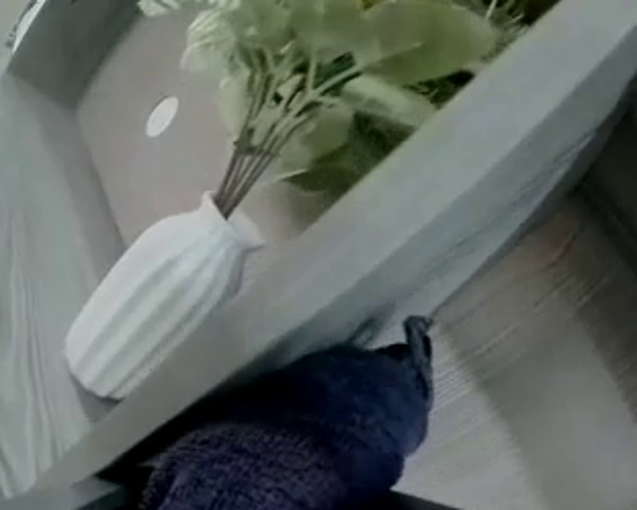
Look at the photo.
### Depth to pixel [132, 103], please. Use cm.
31.7 centimeters.

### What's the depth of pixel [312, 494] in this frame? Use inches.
2.4 inches.

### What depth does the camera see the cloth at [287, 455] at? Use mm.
63 millimeters.

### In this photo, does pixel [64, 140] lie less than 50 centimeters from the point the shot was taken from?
Yes.

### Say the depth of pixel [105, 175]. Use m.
0.301 meters.

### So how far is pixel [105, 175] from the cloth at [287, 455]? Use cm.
36.4 centimeters.

